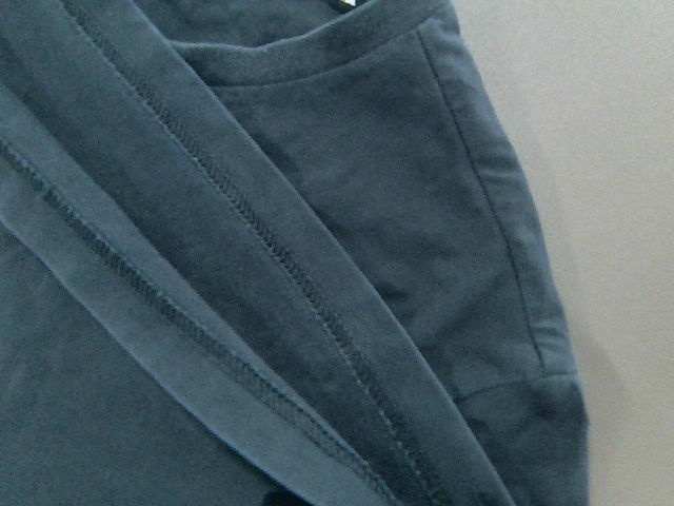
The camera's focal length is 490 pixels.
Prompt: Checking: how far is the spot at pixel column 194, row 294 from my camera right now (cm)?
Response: The depth is 17.1 centimetres.

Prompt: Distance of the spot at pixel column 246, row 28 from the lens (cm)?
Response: Close to 18.7 centimetres.

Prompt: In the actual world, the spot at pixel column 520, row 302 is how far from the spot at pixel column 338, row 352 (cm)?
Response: Around 6.3 centimetres, point to point.

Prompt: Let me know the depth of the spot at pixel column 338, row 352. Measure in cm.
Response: I'd estimate 16.4 centimetres.

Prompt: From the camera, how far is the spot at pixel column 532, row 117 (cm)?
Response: It's 17.6 centimetres away.

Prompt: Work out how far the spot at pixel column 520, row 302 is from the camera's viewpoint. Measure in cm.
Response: Approximately 16.2 centimetres.

